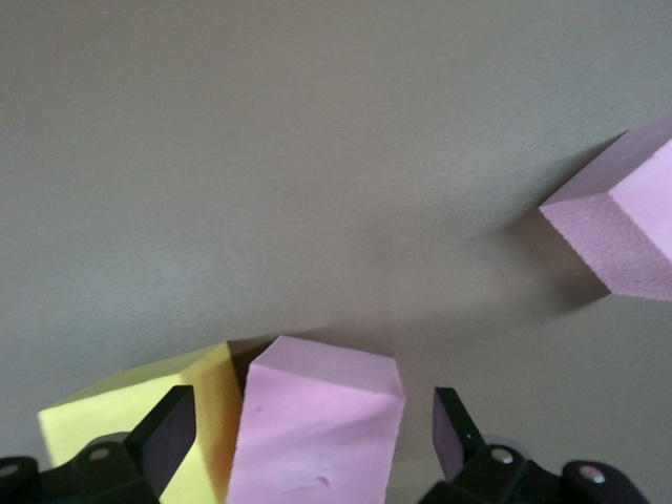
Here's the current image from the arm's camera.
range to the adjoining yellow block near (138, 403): 6.4 inches
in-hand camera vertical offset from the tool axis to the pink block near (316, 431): down 0.2 inches
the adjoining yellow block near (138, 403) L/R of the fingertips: left
